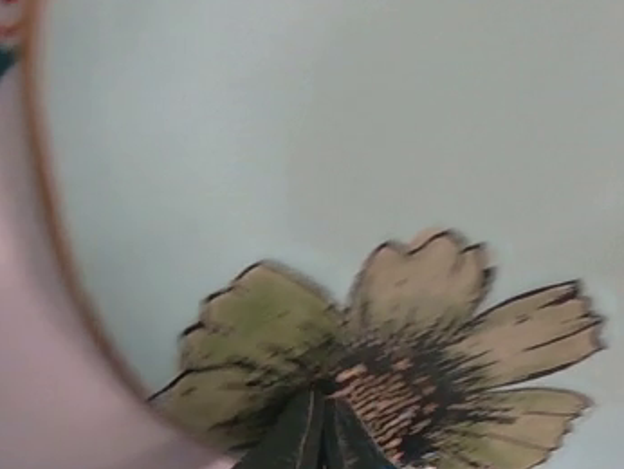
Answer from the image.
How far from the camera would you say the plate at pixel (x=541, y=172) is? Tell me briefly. 13.8 centimeters.
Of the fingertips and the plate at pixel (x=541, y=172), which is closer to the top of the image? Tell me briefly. The plate at pixel (x=541, y=172) is closer to the top edge than the fingertips.
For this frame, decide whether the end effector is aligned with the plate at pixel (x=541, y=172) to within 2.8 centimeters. no
